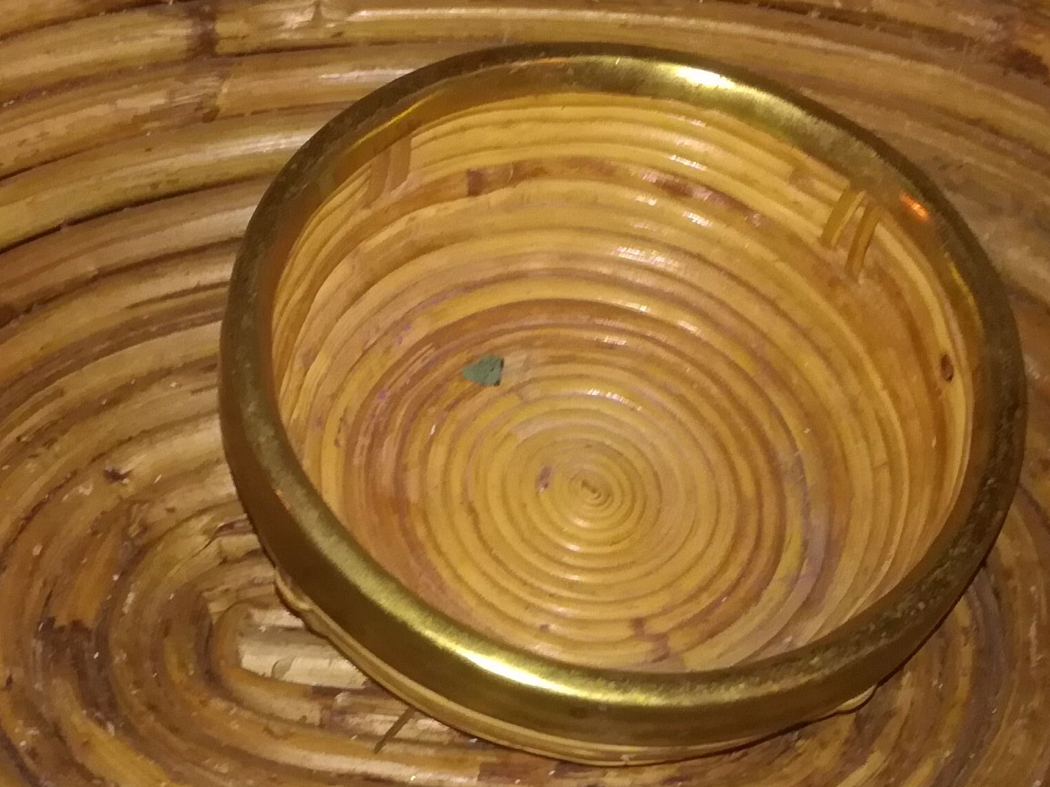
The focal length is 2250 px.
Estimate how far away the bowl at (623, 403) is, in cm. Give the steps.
Edge pixels: (220, 403), (1027, 403)
Real size ≈ 15.8 cm
Apparent size = 1027 - 220 = 807 px
Distance from the camera = focal length · real size / apparent size = 2250 · 15.8 / 807 = 44.1 cm
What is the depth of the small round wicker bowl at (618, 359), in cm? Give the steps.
Edge pixels: (217, 400), (1024, 400)
Real size ≈ 15.8 cm
Apparent size = 1024 - 217 = 807 px
Distance from the camera = focal length · real size / apparent size = 2250 · 15.8 / 807 = 44.1 cm
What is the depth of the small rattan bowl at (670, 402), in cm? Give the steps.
Edge pixels: (219, 402), (1026, 402)
Real size ≈ 15.8 cm
Apparent size = 1026 - 219 = 807 px
Distance from the camera = focal length · real size / apparent size = 2250 · 15.8 / 807 = 44.1 cm
